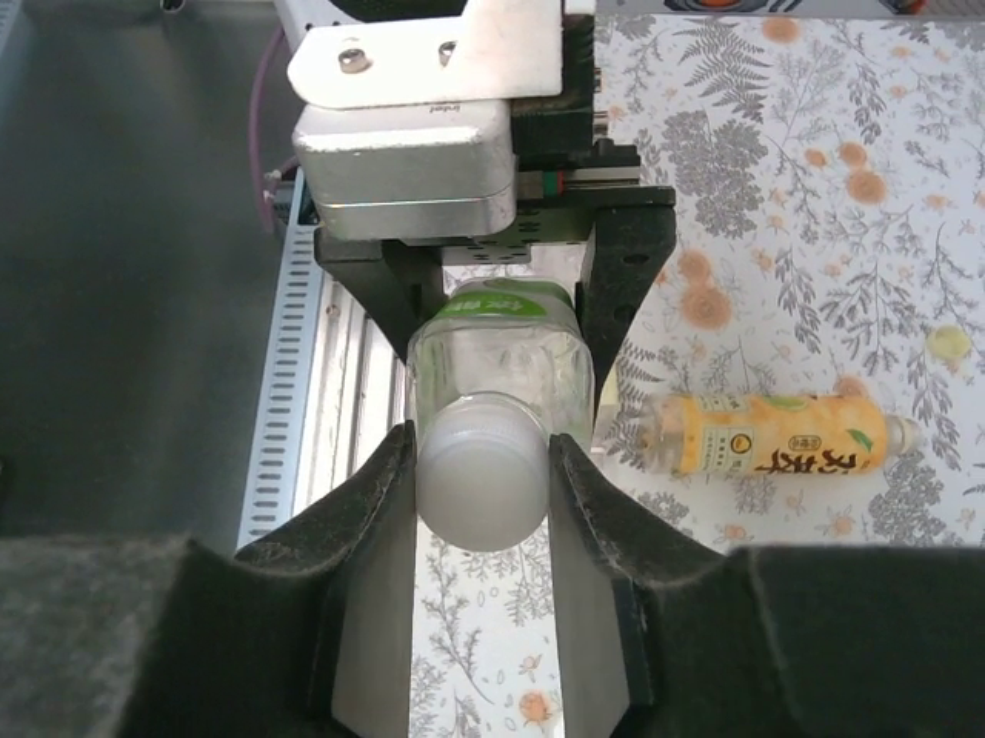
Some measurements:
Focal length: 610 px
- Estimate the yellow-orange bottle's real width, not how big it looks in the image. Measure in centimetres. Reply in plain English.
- A grasp on the yellow-orange bottle requires a jaw opening of about 5.7 centimetres.
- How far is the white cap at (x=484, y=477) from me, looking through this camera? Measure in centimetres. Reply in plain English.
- Judging by eye, the white cap at (x=484, y=477) is 13.3 centimetres from the camera.
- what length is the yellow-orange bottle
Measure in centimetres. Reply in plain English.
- The actual length of the yellow-orange bottle is close to 21.6 centimetres.
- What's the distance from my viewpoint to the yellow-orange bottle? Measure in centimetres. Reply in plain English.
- Along the camera's viewing axis, the yellow-orange bottle is 44.2 centimetres out.
